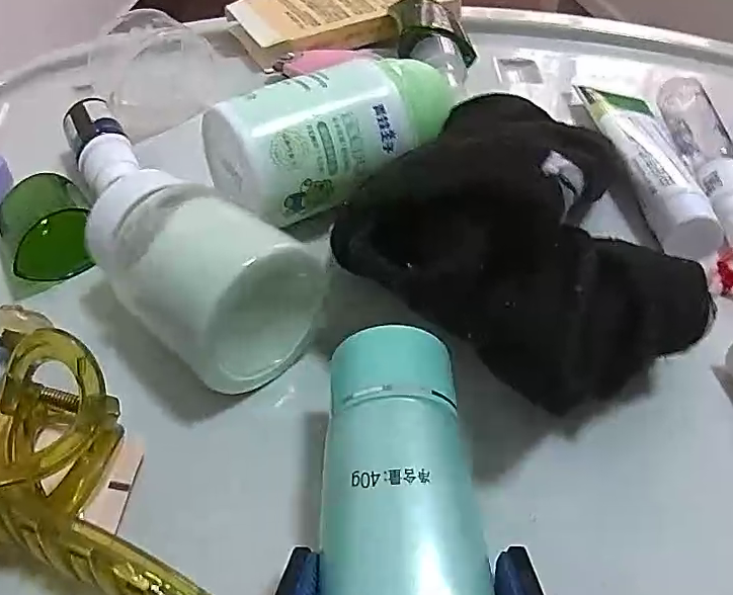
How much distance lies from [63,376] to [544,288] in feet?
0.425

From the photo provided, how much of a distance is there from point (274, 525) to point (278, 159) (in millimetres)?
107

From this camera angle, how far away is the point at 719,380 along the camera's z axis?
15.7cm

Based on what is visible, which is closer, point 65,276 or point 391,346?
point 391,346

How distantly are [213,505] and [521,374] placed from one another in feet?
0.251

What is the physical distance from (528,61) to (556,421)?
0.219 m

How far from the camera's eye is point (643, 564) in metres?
0.120

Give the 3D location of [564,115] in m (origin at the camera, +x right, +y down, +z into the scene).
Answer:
(0.084, -0.083, 0.257)

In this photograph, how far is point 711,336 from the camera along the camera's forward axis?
0.169 metres

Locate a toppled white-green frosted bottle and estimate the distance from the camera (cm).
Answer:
(196,288), 13.9 cm

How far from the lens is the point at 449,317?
141 millimetres

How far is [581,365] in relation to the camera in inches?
5.23

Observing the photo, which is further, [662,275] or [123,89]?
[123,89]

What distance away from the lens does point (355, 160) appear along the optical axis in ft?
0.641

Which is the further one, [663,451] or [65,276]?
[65,276]

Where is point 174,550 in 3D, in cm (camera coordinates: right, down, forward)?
(-4.4, 5.5, 12.7)

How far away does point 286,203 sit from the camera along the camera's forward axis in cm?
18.8

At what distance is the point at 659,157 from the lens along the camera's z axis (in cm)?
21.2

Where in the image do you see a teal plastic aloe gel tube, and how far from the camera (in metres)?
(397, 571), 0.097 metres
